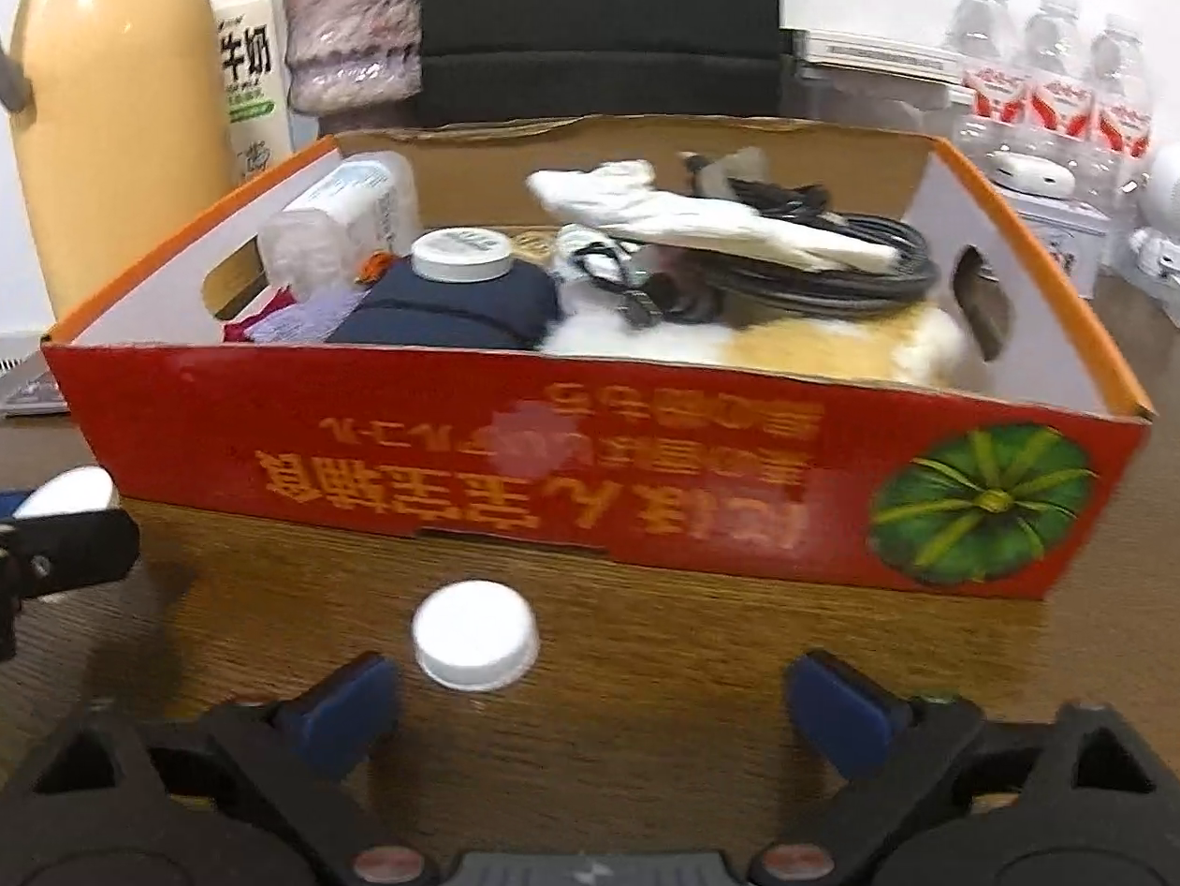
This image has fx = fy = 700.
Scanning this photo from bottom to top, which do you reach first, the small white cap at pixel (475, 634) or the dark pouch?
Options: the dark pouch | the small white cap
the small white cap
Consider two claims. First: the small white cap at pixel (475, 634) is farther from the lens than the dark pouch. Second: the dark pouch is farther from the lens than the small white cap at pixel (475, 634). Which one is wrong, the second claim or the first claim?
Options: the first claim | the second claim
the first claim
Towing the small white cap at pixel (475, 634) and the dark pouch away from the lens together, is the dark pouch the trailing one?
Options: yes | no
no
